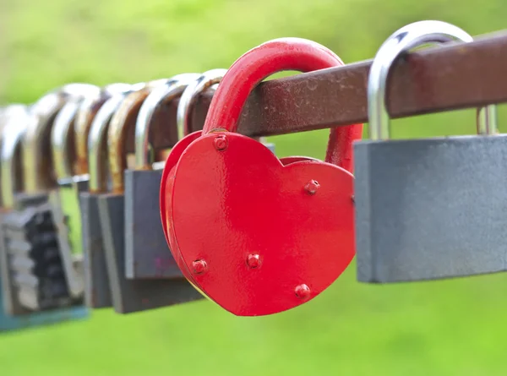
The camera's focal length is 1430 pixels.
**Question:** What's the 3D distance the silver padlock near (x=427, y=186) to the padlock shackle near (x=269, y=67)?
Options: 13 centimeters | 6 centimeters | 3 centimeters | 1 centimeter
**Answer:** 13 centimeters

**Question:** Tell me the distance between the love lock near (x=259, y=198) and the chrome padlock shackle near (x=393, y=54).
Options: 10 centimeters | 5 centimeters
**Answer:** 10 centimeters

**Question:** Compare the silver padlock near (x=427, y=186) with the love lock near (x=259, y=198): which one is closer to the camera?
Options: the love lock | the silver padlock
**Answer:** the silver padlock

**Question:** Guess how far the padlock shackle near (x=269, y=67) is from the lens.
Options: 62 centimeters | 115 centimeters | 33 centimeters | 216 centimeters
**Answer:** 62 centimeters

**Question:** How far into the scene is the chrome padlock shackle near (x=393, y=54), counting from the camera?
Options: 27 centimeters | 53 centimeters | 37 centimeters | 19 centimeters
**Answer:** 53 centimeters

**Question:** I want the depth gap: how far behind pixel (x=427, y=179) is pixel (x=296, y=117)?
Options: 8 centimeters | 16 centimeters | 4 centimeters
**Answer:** 8 centimeters

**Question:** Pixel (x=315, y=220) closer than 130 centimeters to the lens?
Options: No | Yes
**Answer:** Yes

